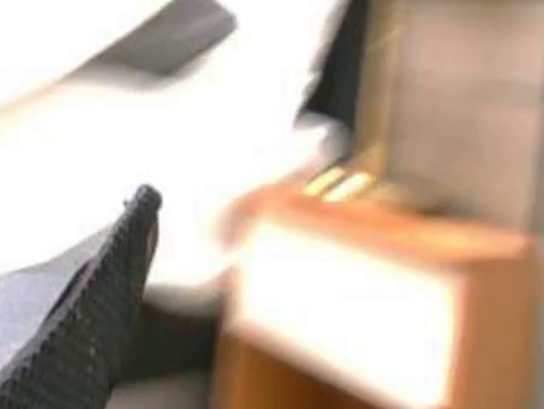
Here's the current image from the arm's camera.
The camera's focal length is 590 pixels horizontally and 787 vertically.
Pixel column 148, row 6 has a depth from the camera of 34 inches.
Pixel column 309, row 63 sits 41 inches from the camera.
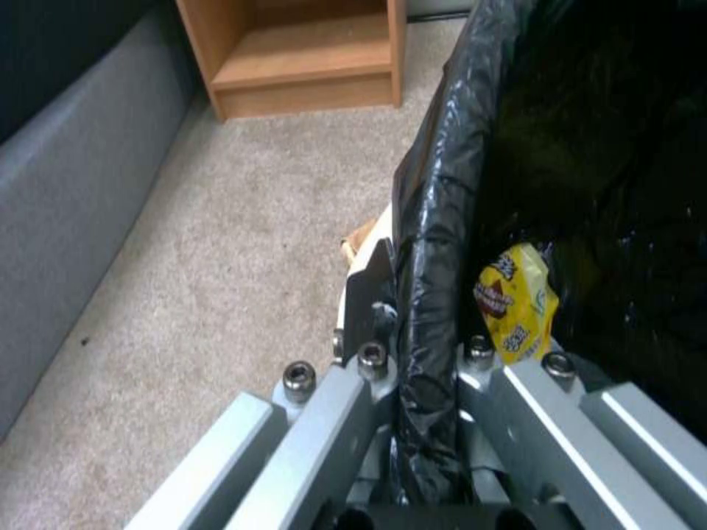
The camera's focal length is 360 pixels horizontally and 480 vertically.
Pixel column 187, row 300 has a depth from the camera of 20 inches.
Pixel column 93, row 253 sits 21 inches from the camera.
